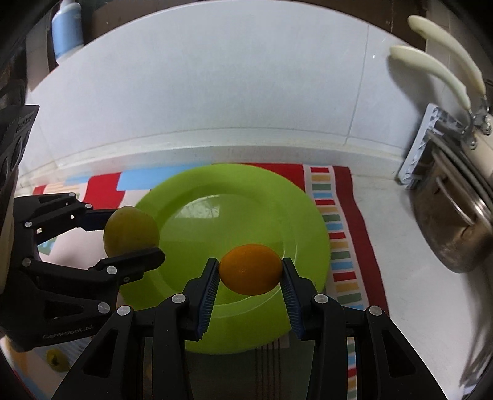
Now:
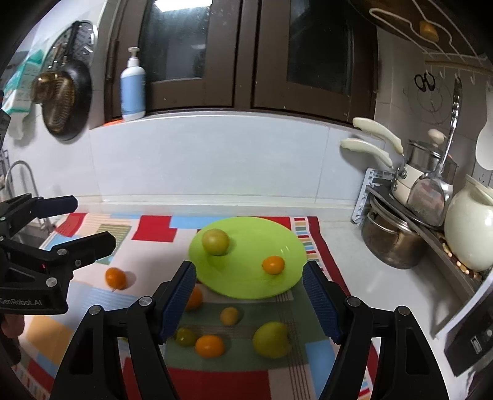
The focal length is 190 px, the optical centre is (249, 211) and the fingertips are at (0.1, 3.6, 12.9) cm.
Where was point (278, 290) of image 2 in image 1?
[265, 332]
